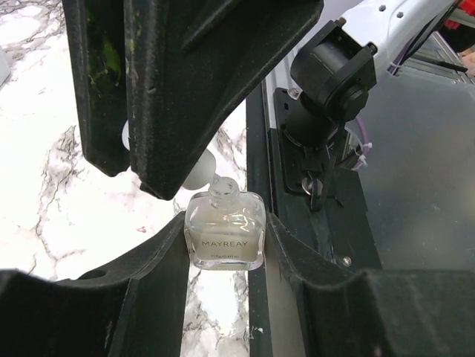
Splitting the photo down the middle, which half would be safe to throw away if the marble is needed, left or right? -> right
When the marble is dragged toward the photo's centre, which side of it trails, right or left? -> left
